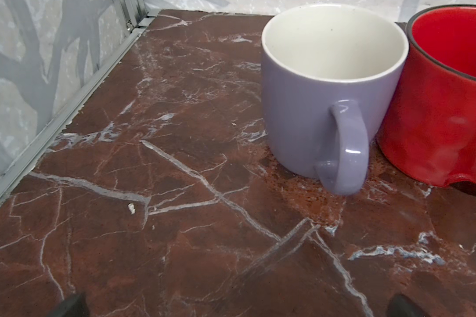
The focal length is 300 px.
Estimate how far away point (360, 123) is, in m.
0.149
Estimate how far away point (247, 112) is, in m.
0.270
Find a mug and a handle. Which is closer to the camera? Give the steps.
Mug: at (335, 49), depth ≈ 21.4 cm
Handle: at (340, 171), depth ≈ 14.9 cm
Comparison: 14.9 < 21.4
Answer: handle
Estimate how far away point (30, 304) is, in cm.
17.2
